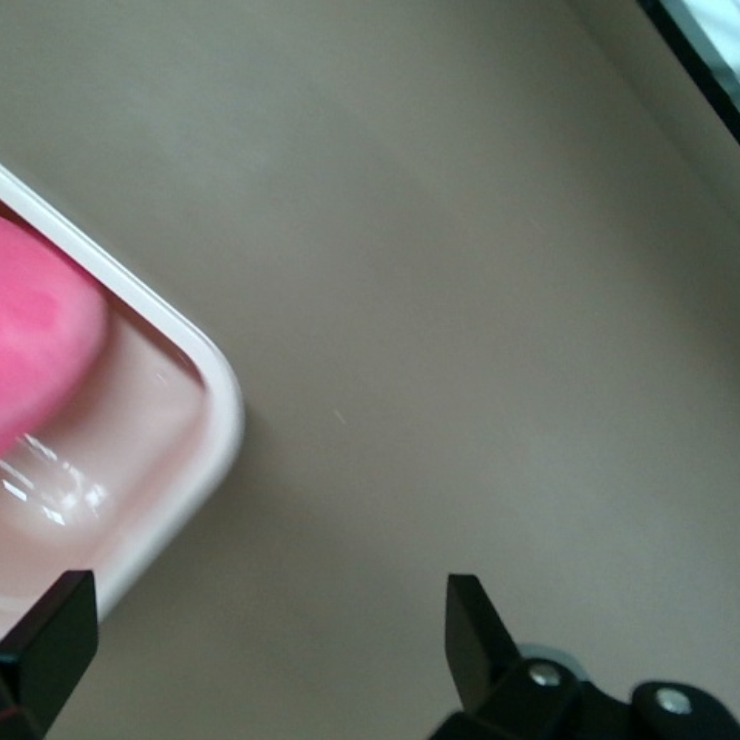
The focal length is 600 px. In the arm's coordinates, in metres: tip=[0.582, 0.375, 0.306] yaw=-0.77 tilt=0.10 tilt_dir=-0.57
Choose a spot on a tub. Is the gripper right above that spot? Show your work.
Tub: pixel (190, 463)
Where the gripper would land: (260, 410)
Offset right in the image ~ -0.043 m
Offset up in the image ~ -0.009 m
Image right, in the arm's axes = (cos(yaw), sin(yaw)) = (cos(-0.77), sin(-0.77)) = (0.718, -0.696)
Image up, in the arm's axes = (-sin(yaw), cos(yaw)) = (0.696, 0.718)
Move = offset right * image right + offset up * image up = -0.043 * (0.718, -0.696) + (-0.009) * (0.696, 0.718) = (-0.037, 0.023) m
New position = tip + move = (0.582, 0.375) + (-0.037, 0.023) = (0.545, 0.398) m
Distance to move = sqrt((-0.037)**2 + 0.023**2) = 0.044 m
Lined up (within 0.02 m)? 0.044 >= 0.02, so no
